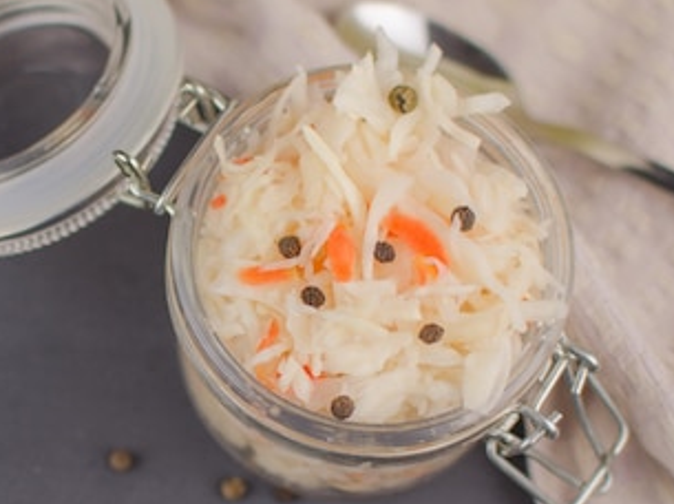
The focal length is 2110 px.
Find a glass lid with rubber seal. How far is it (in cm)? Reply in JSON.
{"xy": [12, 102], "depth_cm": 54.8}
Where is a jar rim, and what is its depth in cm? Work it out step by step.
Position in the image: (325, 425)
Edges: (171, 310), (569, 292)
Size in the image = sqrt((569 - 171)**2 + (310 - 292)**2) = 398 px
Real size ~ 8.6 cm
Distance = focal length * real size / size in the image = 2110 * 8.6 / 398 = 45.6 cm
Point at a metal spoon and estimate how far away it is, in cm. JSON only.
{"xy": [584, 142], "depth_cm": 51.5}
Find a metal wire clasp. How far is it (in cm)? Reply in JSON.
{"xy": [549, 429], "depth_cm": 46.0}
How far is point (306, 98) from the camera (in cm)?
46.5
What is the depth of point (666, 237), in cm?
51.0
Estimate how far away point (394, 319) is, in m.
0.44
